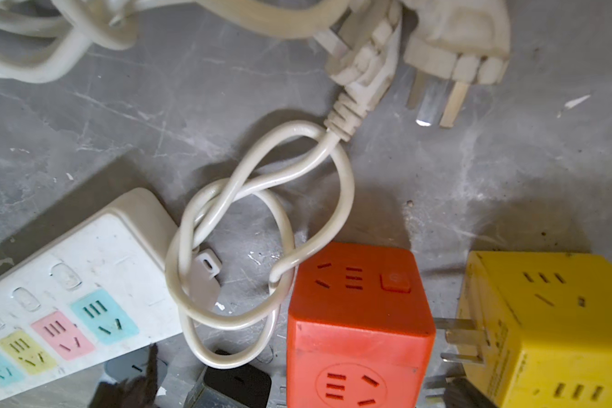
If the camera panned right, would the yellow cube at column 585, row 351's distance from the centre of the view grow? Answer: No
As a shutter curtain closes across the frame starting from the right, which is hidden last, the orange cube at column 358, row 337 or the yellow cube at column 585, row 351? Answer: The orange cube
